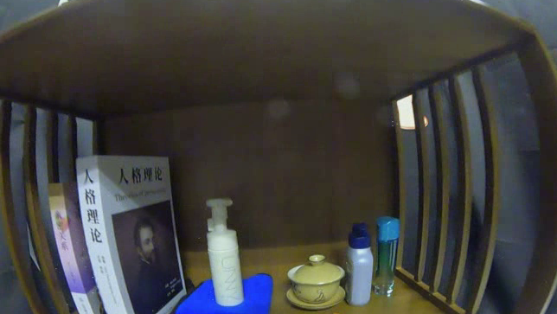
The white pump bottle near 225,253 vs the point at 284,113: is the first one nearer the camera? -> yes
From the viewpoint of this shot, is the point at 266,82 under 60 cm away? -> yes
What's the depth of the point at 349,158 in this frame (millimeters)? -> 491 mm
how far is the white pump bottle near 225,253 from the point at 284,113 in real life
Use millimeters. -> 280 mm
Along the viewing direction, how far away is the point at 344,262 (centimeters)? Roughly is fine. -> 47 cm
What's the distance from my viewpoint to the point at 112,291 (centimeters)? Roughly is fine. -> 24 cm
